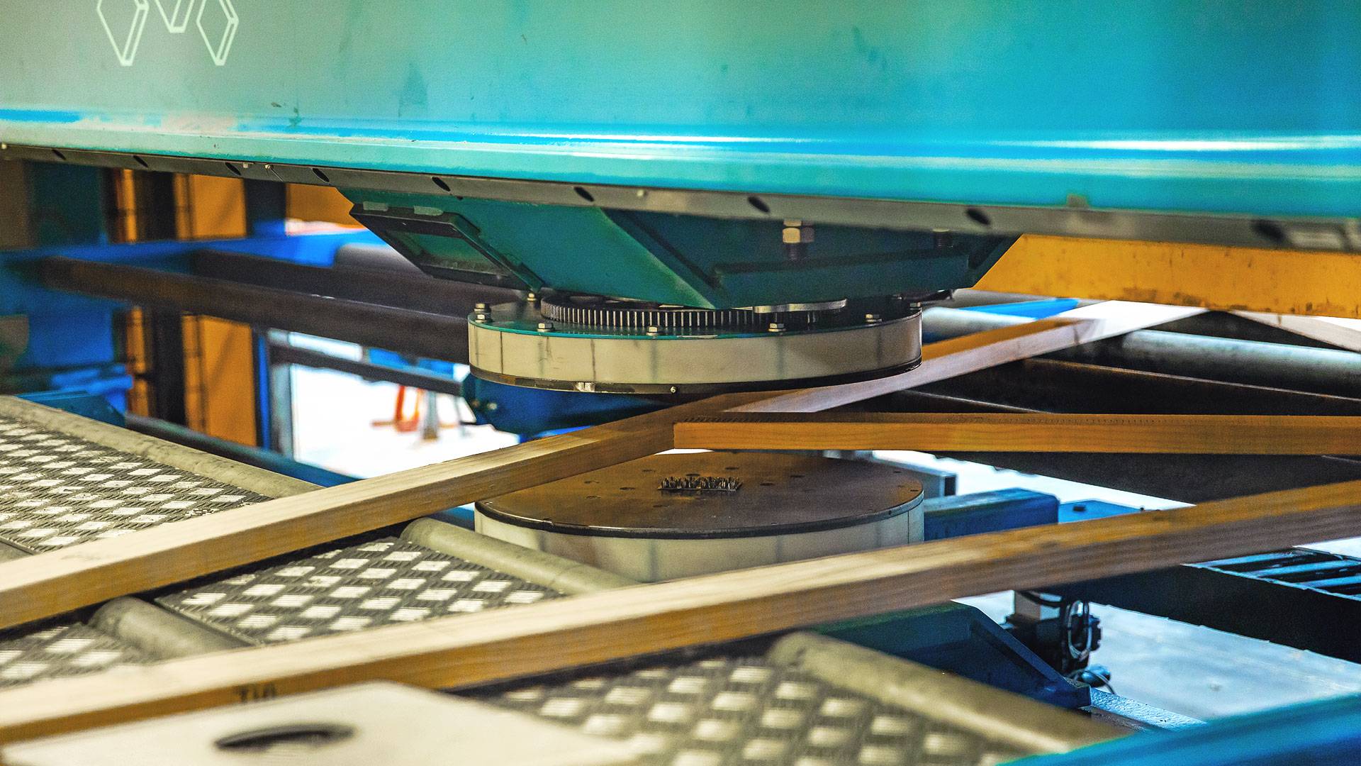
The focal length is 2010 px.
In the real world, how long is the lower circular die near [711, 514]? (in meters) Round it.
roughly 0.5 metres
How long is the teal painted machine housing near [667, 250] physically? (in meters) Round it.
roughly 0.7 metres
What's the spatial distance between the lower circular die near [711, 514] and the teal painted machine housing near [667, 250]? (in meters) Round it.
roughly 0.3 metres
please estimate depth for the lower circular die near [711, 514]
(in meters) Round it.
roughly 2.2 metres
